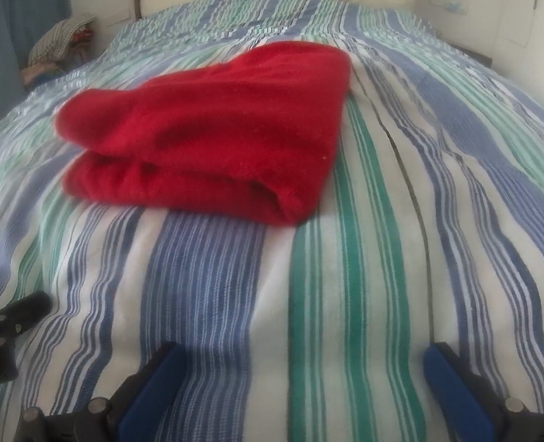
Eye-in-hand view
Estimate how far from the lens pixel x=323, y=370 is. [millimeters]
around 83 millimeters
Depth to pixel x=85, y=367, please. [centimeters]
around 8.6 centimeters
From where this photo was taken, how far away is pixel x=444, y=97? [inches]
around 9.8 inches
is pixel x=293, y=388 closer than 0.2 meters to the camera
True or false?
true
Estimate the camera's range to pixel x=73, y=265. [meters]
around 0.125 meters
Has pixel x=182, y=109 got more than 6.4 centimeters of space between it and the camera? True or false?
true
